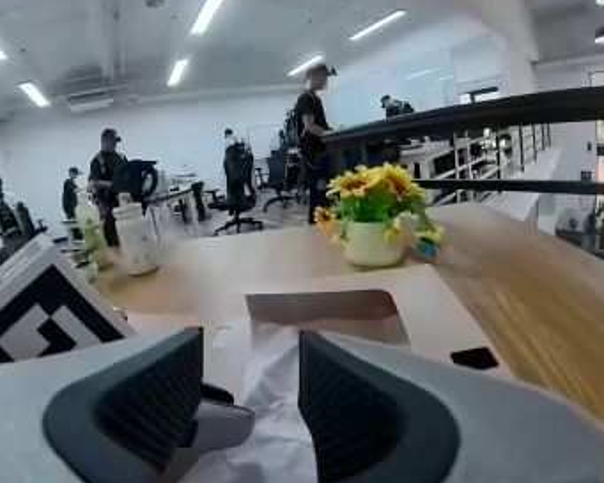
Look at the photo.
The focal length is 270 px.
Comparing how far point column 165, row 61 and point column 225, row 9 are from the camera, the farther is point column 165, row 61.
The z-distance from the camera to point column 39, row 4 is 140 centimetres.
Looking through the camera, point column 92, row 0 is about 181 centimetres away.
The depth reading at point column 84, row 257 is 52 centimetres.
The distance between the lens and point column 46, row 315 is 8 centimetres.
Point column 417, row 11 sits 358 centimetres from the camera.
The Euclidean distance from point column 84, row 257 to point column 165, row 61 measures 549 centimetres.
